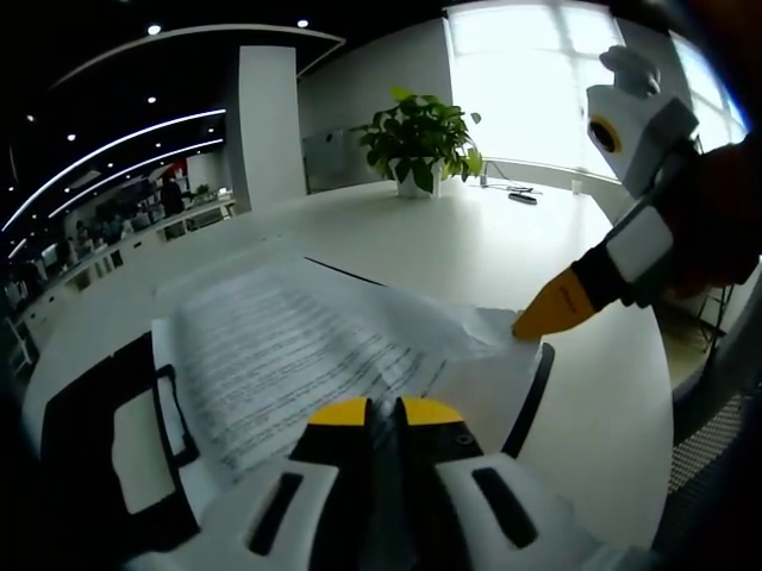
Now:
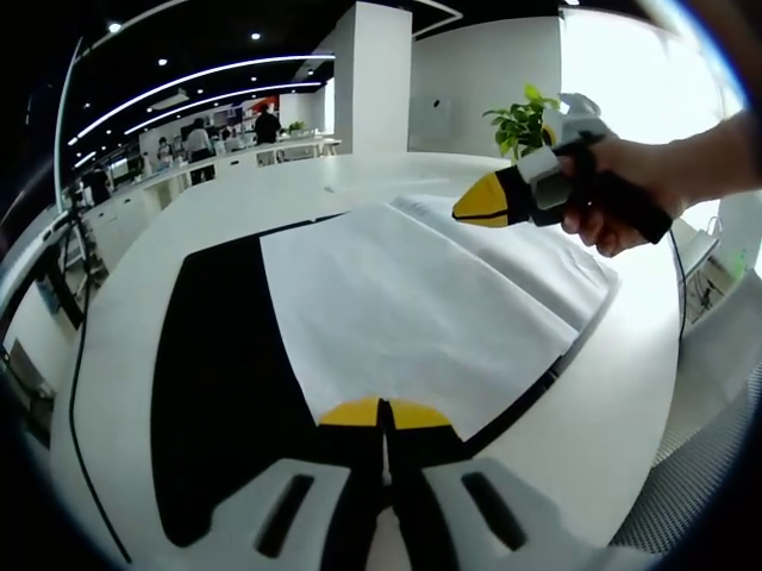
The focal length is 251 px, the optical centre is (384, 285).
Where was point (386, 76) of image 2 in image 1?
[275, 121]
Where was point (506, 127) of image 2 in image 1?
[377, 144]
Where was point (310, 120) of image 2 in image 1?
[217, 180]
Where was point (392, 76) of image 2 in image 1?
[281, 119]
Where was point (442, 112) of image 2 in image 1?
[336, 145]
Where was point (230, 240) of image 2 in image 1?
[66, 387]
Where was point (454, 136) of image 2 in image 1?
[352, 167]
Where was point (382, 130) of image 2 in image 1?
[278, 178]
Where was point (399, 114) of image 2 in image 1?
[293, 158]
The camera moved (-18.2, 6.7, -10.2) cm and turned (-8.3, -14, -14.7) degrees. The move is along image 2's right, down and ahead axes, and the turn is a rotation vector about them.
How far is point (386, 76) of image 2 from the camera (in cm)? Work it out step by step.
Same point in image 1: (275, 121)
Lens distortion: too large to triangulate
Depth by eye ≈ 212.5 cm
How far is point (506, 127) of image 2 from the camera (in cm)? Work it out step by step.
Same point in image 1: (377, 144)
Lens distortion: too large to triangulate
Depth by eye ≈ 69.0 cm
